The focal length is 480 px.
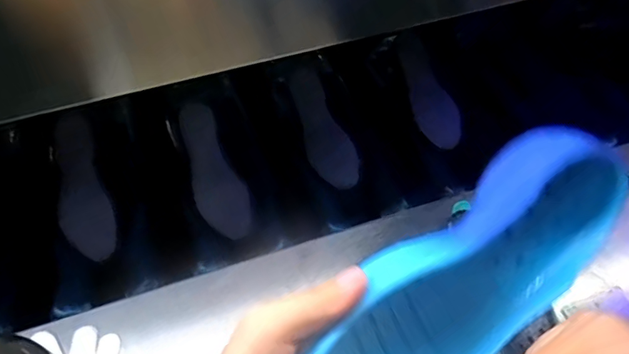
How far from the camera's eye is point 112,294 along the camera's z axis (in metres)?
0.66

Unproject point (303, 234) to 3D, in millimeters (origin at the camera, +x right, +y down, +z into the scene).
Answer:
(-16, 83, 699)

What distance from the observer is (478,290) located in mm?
274

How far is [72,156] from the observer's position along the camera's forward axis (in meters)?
0.70

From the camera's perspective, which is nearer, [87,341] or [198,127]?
[87,341]

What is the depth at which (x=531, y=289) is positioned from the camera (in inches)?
11.45

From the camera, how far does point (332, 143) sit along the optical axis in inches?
29.87

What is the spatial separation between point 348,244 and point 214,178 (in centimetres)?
22.1

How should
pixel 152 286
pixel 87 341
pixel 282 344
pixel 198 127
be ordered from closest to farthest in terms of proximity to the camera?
pixel 282 344, pixel 87 341, pixel 152 286, pixel 198 127

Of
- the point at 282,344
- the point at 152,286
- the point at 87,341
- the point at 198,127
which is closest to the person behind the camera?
the point at 282,344

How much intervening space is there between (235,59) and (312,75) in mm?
130

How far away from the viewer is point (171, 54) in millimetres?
796

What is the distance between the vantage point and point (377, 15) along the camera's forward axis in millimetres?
835

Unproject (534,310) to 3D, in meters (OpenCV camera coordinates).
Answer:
(0.132, 0.080, 0.292)

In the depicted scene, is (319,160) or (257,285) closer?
(257,285)

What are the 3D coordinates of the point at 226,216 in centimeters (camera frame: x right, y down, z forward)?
(-12.8, 5.7, 69.9)

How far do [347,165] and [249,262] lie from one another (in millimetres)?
227

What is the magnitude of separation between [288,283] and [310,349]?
394mm

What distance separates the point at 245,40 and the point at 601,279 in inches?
24.18

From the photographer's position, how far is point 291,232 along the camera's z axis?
0.70 m

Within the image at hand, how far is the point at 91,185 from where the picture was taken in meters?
0.71

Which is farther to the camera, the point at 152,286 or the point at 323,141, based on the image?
the point at 323,141

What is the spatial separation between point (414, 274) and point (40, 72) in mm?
718
